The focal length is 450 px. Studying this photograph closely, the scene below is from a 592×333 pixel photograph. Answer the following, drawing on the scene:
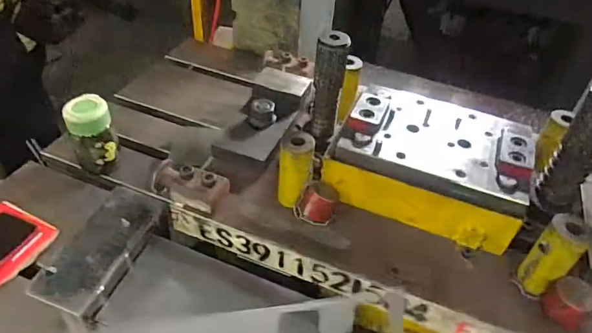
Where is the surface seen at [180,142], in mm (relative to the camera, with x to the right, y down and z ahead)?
(-202, -43, 793)

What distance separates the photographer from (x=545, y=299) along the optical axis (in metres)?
0.49

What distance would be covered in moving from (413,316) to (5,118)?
62.15 inches

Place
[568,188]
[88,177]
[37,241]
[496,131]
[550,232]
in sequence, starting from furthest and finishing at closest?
[88,177] → [37,241] → [496,131] → [568,188] → [550,232]

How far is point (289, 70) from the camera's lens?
779 mm

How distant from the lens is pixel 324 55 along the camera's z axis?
540 millimetres

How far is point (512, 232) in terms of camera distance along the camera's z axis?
51.5 cm

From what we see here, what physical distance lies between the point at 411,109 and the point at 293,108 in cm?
18.6

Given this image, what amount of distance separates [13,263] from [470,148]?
63.5 cm

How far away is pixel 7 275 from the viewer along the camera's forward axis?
2.047 ft

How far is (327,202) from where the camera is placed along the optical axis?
0.54 metres

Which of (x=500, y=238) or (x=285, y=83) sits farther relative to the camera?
(x=285, y=83)

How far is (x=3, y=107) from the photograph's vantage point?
5.064 ft

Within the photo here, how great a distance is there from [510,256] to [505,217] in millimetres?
74

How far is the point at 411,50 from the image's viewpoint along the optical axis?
2.33 metres

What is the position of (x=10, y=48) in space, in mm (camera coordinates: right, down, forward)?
(-922, -380, 1458)

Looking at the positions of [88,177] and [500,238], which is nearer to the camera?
[500,238]

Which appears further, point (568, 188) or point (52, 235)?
point (52, 235)

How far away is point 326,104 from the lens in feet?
1.95

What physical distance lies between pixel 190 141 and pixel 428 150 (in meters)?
0.43

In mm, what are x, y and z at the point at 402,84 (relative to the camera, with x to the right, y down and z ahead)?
(353, -270, 1493)

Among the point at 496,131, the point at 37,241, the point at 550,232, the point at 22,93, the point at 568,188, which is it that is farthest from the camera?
the point at 22,93

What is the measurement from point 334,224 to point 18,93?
1.41 metres
